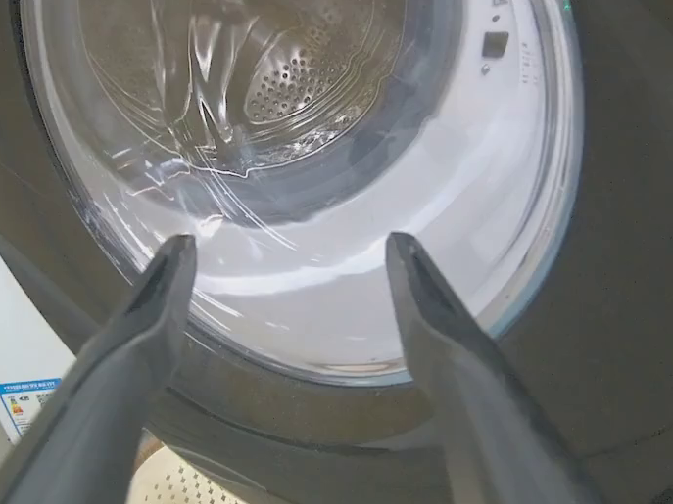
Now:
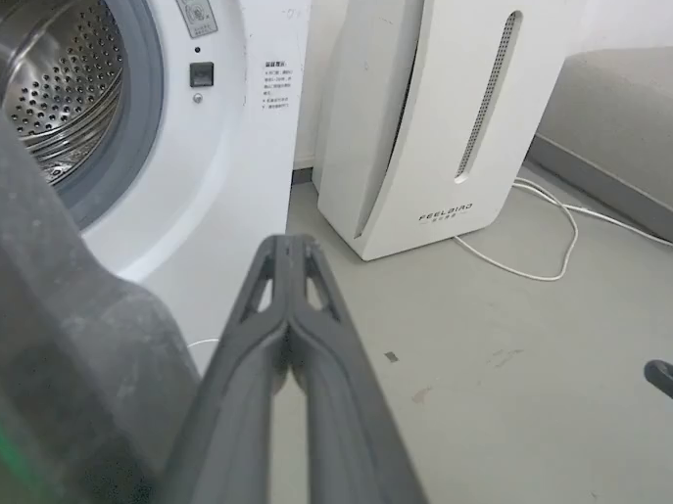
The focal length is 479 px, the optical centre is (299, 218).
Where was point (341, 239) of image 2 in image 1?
hidden
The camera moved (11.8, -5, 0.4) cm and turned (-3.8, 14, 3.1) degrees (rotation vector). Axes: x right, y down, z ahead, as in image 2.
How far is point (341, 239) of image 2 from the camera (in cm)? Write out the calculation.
In image 1: hidden, so can't triangulate
Estimated depth ≈ 102.1 cm
